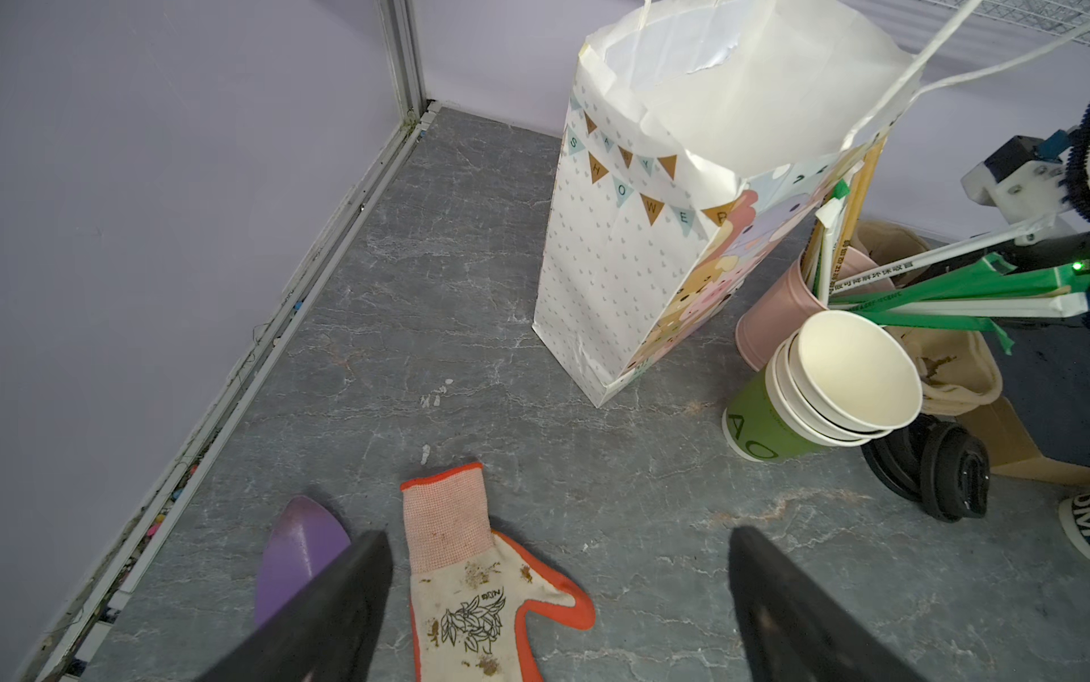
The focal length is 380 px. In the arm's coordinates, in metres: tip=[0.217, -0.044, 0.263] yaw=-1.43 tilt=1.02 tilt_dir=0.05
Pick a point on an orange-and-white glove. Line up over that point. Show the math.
Orange-and-white glove: pixel (478, 581)
Spot straight below the gripper: (506, 574)
Offset right in the image ≈ -0.021 m
Offset up in the image ≈ -0.004 m
Image right, in the arm's axes = (cos(yaw), sin(yaw)) = (cos(-1.43), sin(-1.43)) = (0.140, -0.990)
Image up, in the arm's axes = (-sin(yaw), cos(yaw)) = (0.990, 0.140)
Move = offset right * image right + offset up * image up = -0.021 * (0.140, -0.990) + (-0.004) * (0.990, 0.140) = (-0.007, 0.020) m
Goal = tip + move = (0.217, -0.044) + (-0.007, 0.020) = (0.210, -0.024) m
Distance to move = sqrt((-0.007)^2 + 0.020^2) = 0.021 m
Already lined up (within 0.02 m)? 0.021 >= 0.02, so no
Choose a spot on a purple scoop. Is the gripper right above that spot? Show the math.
Purple scoop: pixel (308, 538)
Spot straight below the gripper: (506, 574)
Offset right in the image ≈ -0.155 m
Offset up in the image ≈ 0.022 m
Image right, in the arm's axes = (cos(yaw), sin(yaw)) = (cos(-1.43), sin(-1.43)) = (0.140, -0.990)
Image up, in the arm's axes = (-sin(yaw), cos(yaw)) = (0.990, 0.140)
Move = offset right * image right + offset up * image up = -0.155 * (0.140, -0.990) + 0.022 * (0.990, 0.140) = (0.000, 0.157) m
Goal = tip + move = (0.217, -0.044) + (0.000, 0.157) = (0.217, 0.113) m
Distance to move = sqrt(0.000^2 + 0.157^2) = 0.157 m
Lined up (within 0.02 m)? 0.157 >= 0.02, so no
